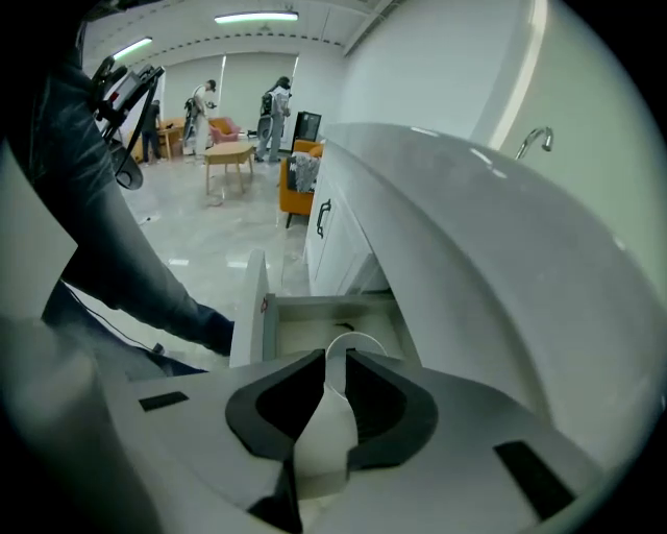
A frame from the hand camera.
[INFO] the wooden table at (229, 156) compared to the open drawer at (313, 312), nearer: The open drawer.
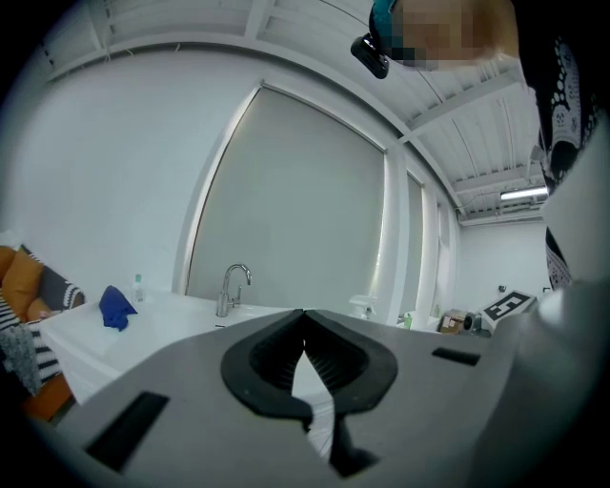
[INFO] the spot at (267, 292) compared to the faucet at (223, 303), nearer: The faucet at (223, 303).
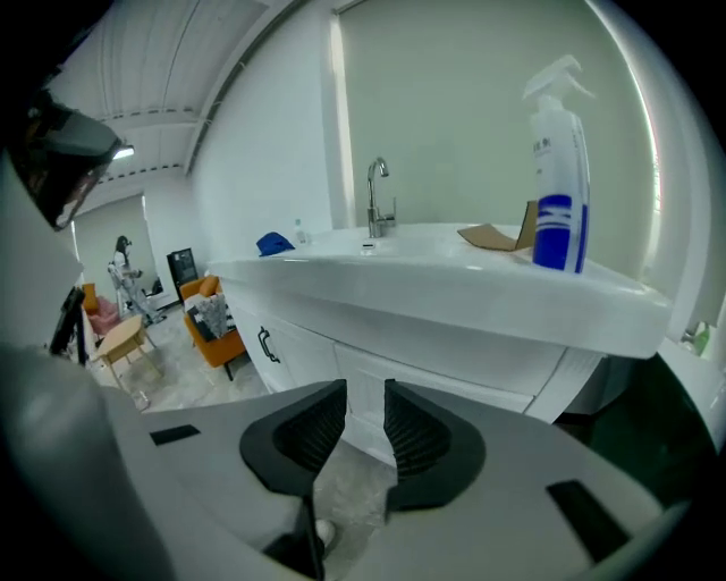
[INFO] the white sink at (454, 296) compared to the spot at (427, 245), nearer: The white sink at (454, 296).
